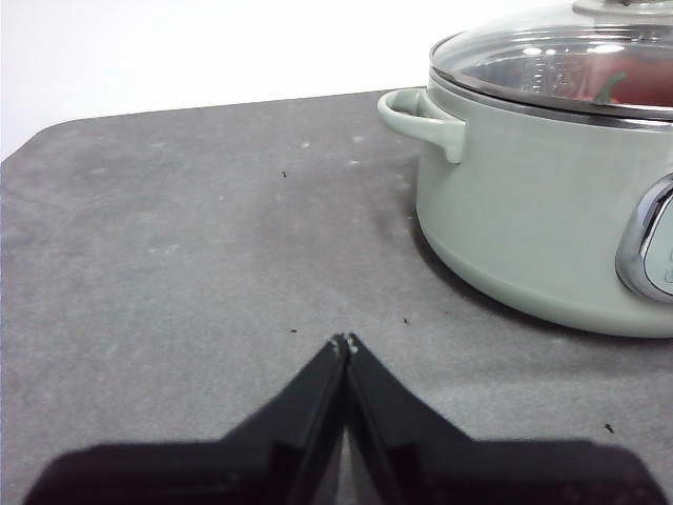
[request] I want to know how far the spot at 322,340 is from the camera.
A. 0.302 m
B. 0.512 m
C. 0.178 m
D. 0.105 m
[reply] A. 0.302 m
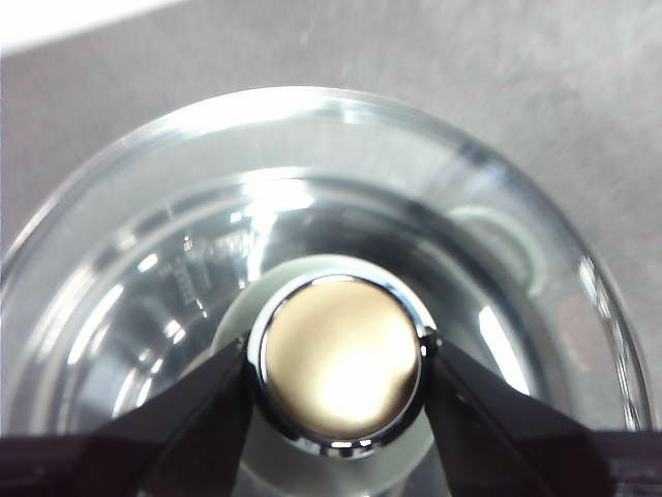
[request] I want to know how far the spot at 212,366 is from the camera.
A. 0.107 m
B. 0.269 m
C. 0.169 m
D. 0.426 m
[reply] A. 0.107 m
